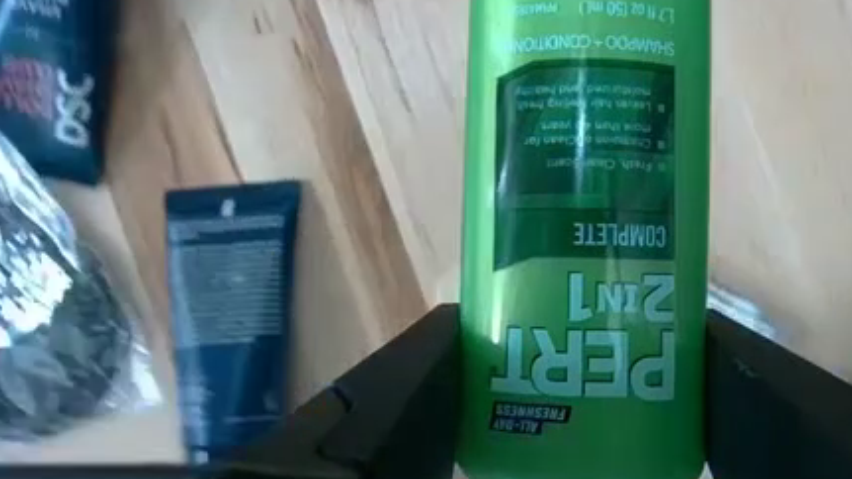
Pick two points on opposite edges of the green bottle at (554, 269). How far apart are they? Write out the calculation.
Physical size: about 3.5 cm
Edge pixels: (464, 268), (705, 273)
Size in the image = sqrt((705 - 464)^2 + (273 - 268)^2) = 241 px
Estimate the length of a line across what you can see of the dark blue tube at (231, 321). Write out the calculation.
Physical size: about 3.7 cm
Edge pixels: (172, 323), (288, 320)
Size in the image = sqrt((288 - 172)^2 + (323 - 320)^2) = 116 px
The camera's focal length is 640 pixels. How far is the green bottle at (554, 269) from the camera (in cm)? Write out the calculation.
Depth = focal length * physical size / size in the image = 640 * 3.5 / 241 = 9.3 cm
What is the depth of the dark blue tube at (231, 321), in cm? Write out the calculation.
Depth = focal length * physical size / size in the image = 640 * 3.7 / 116 = 20.4 cm
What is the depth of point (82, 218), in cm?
21.5
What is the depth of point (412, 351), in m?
0.086
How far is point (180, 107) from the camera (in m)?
0.218
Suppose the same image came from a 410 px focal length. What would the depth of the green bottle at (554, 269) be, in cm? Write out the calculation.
Depth = focal length * physical size / size in the image = 410 * 3.5 / 241 = 6.0 cm
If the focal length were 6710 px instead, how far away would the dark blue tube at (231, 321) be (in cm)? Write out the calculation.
Depth = focal length * physical size / size in the image = 6710 * 3.7 / 116 = 214.0 cm
